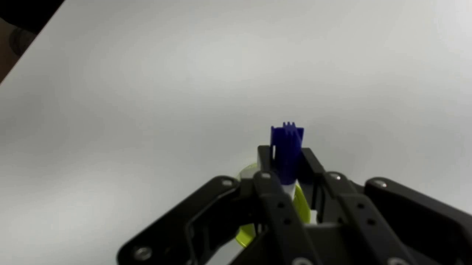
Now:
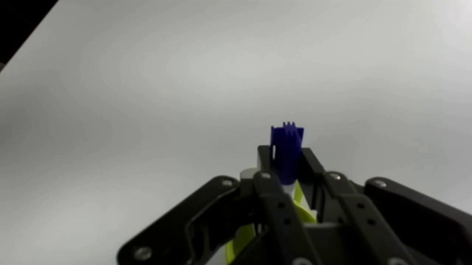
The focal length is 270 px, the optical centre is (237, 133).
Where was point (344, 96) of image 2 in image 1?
[341, 84]
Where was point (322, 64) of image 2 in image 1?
[324, 54]
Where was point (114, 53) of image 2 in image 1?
[133, 33]
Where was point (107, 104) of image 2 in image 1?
[126, 80]
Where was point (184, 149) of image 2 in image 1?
[194, 124]
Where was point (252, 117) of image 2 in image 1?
[255, 99]
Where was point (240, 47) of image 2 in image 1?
[249, 33]
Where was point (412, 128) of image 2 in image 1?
[398, 117]
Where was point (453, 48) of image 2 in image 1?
[446, 45]
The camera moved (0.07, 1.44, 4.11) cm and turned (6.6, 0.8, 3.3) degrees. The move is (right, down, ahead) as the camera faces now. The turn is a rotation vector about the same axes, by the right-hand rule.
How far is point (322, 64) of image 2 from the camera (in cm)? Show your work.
Same point in image 1: (324, 54)
Lens distortion: small
Without the rotation = (324, 54) rotated by (-6.6, -0.8, -3.3) degrees = (314, 82)
Disparity in y = 82 − 64 = 18 px
Pixels from centre = 82 − 133 = -51 px
Depth = (focal length × move down − pixels from centre × move ahead) ÷ disparity = (270 × 1.44 − (-51) × 4.11) ÷ 18 = (388.8 − (-209.61)) ÷ 18 = 598.41 ÷ 18 = 33.2 cm
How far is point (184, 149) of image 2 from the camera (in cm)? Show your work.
Same point in image 1: (194, 124)
Lens distortion: small
Without the rotation = (194, 124) rotated by (-6.6, -0.8, -3.3) degrees = (190, 158)
Disparity in y = 158 − 149 = 9 px, too small to triangulate
Depth by eye ≈ 32.9 cm
